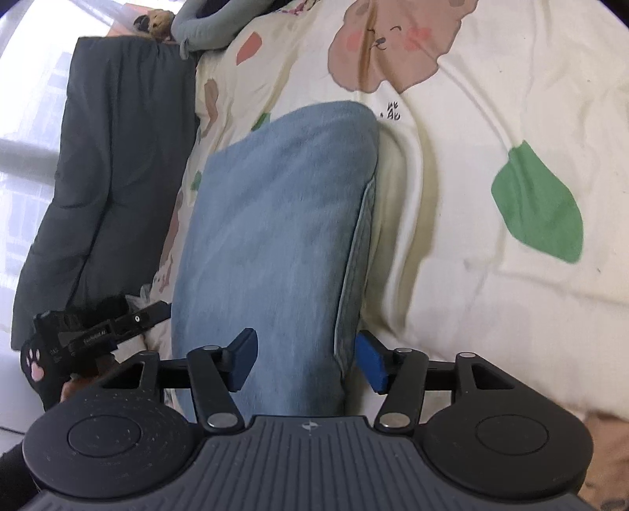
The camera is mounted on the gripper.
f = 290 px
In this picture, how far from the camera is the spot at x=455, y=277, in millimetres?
Close to 159 mm.
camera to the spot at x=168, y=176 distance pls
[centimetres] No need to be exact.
Roughly 66 cm.
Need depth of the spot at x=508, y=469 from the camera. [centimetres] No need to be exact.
3 cm, roughly.
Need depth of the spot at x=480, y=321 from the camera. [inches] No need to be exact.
Roughly 6 in.
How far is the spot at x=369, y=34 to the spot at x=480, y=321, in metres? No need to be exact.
That's roughly 0.31 m.
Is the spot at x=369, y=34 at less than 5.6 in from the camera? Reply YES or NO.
NO
